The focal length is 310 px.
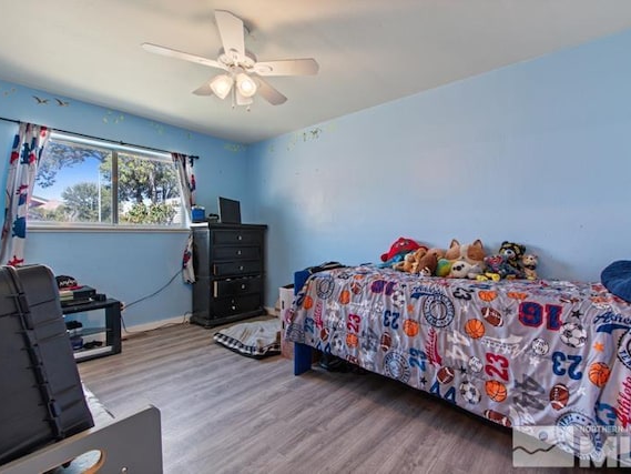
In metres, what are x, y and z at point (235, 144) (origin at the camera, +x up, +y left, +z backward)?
(1.24, 1.06, -4.25)

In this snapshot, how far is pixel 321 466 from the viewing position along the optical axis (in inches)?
55.5

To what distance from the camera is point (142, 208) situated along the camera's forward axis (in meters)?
3.53

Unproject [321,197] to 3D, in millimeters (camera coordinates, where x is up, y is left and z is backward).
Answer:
(445, -72, -3483)

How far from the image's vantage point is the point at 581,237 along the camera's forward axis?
1936mm

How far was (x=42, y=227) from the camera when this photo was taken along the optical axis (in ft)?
9.38

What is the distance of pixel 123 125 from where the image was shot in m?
3.30

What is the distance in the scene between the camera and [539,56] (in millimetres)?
2078

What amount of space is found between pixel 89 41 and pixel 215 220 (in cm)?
190

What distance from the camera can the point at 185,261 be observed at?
370cm

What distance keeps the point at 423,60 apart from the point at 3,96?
11.1 feet

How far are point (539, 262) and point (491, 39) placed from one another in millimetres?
1510

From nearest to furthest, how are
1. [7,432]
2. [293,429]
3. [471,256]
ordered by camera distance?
[7,432], [293,429], [471,256]

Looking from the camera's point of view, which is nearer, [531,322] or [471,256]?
[531,322]

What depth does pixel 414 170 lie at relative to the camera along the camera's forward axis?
273 cm

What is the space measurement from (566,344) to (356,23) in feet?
6.47

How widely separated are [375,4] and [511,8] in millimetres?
750

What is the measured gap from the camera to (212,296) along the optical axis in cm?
351

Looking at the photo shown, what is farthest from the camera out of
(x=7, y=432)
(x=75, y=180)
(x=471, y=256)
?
(x=75, y=180)

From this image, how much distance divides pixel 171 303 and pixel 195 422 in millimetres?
2123

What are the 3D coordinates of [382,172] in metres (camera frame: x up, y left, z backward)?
(0.61, -0.64, -2.95)

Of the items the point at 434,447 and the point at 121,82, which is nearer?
the point at 434,447

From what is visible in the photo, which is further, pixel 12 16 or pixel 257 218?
pixel 257 218
